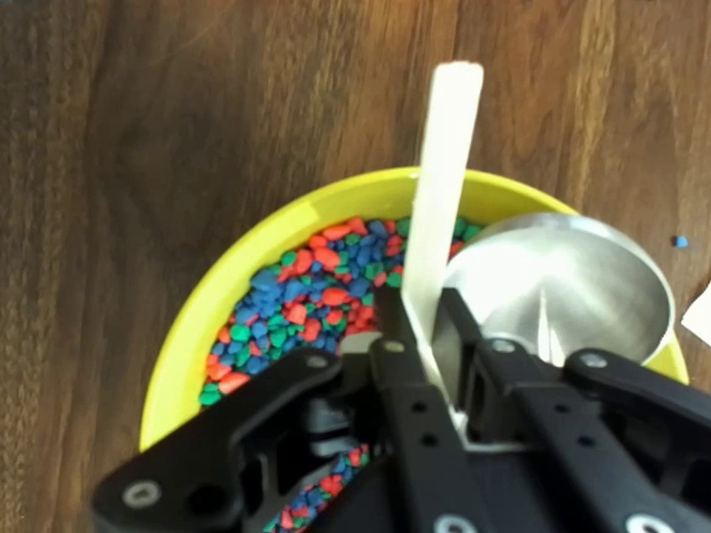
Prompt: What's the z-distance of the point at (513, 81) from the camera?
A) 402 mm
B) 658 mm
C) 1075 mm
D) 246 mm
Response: D

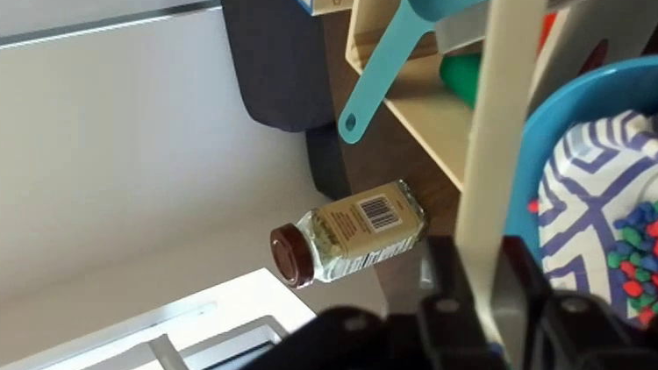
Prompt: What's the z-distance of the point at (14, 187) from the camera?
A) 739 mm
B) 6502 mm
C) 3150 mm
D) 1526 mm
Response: D

